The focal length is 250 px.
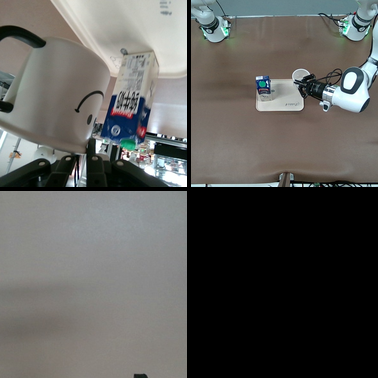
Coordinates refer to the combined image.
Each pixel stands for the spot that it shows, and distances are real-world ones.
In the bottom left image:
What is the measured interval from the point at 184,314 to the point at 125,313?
0.495 feet

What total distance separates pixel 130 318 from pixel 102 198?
0.989ft

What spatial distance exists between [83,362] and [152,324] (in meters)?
0.204

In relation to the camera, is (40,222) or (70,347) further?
(70,347)

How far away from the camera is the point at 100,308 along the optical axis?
628mm

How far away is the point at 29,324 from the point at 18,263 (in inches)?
6.16

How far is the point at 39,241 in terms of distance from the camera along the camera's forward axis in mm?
593

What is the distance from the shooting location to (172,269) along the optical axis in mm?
625

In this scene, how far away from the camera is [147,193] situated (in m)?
0.594

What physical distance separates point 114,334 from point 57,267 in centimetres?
22.5

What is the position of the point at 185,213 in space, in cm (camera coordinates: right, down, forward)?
(21.8, -16.8, 60.7)

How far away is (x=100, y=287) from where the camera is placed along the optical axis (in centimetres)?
62.0

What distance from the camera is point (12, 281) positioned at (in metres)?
0.603

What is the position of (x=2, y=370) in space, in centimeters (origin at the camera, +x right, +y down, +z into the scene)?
(-24.2, 22.9, 63.6)

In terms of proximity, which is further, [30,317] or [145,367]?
[145,367]

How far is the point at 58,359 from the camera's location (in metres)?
0.641

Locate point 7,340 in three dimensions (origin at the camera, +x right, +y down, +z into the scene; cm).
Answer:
(-22.3, 14.5, 62.4)

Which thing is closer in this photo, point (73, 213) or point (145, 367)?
point (73, 213)

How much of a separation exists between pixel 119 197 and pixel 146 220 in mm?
83

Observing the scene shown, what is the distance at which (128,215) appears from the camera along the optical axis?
0.598 meters

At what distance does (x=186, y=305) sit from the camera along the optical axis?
64.2cm
